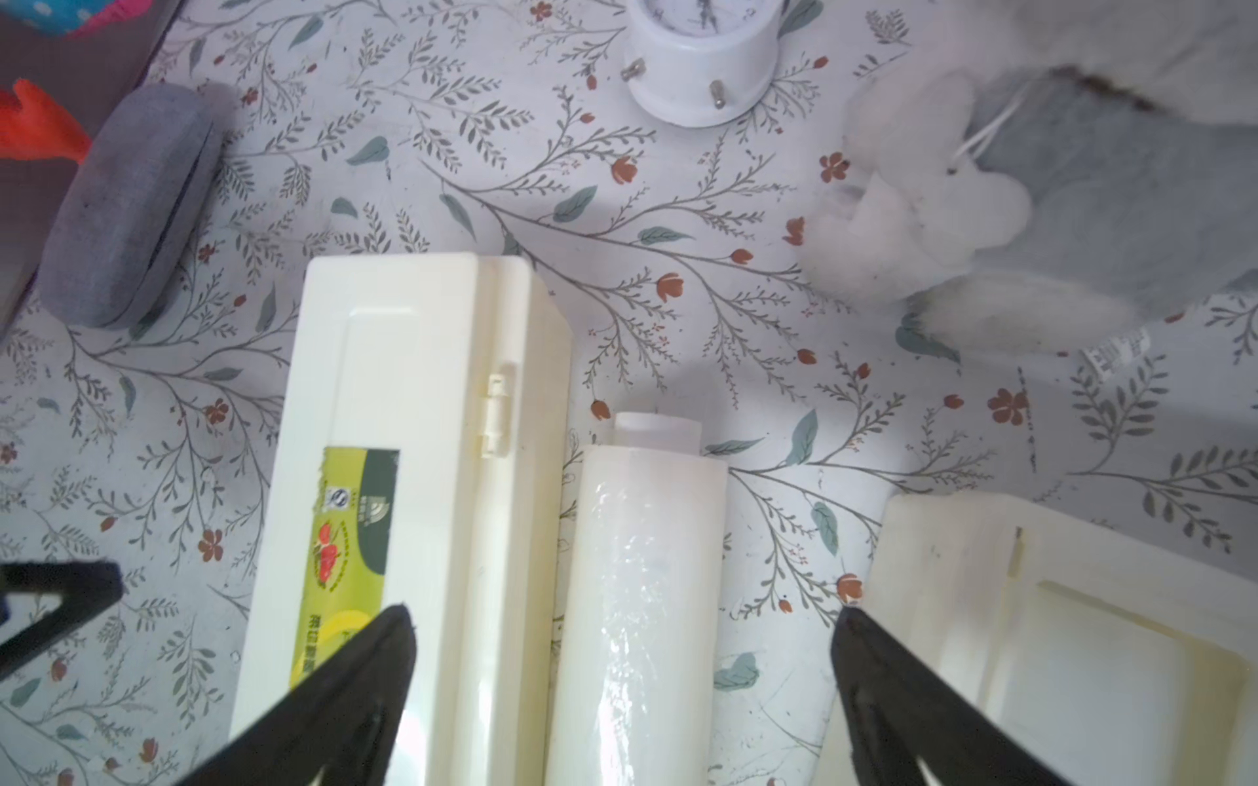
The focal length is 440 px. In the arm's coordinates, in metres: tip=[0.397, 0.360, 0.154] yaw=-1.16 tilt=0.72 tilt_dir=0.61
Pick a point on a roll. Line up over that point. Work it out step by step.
Roll: pixel (640, 578)
Where the gripper would land: (661, 576)
Error right in the image ≈ -0.008 m
Error up in the image ≈ 0.000 m
Image right, in the arm's axes = (cos(yaw), sin(yaw)) = (cos(-1.16), sin(-1.16)) = (0.399, -0.917)
Image up, in the arm's axes = (-sin(yaw), cos(yaw)) = (0.917, 0.399)
Move = error right × image right + error up × image up = -0.008 × (0.399, -0.917) + 0.000 × (0.917, 0.399) = (-0.003, 0.007) m
Goal = tip + move = (0.397, 0.360) + (-0.003, 0.007) = (0.394, 0.367) m
Length of the move = √((-0.003)² + 0.007²) = 0.008 m
Lined up before moving (within 0.02 m)? 0.008 < 0.02, so yes
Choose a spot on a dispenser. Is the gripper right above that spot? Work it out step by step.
Dispenser: pixel (422, 409)
Where the gripper would land: (661, 576)
Error right in the image ≈ -0.081 m
Error up in the image ≈ 0.056 m
Image right, in the arm's axes = (cos(yaw), sin(yaw)) = (cos(-1.16), sin(-1.16)) = (0.399, -0.917)
Image up, in the arm's axes = (-sin(yaw), cos(yaw)) = (0.917, 0.399)
Move = error right × image right + error up × image up = -0.081 × (0.399, -0.917) + 0.056 × (0.917, 0.399) = (0.019, 0.097) m
Goal = tip + move = (0.397, 0.360) + (0.019, 0.097) = (0.416, 0.457) m
Length of the move = √(0.019² + 0.097²) = 0.099 m
Lined up (within 0.02 m)? 0.099 ≥ 0.02, so no
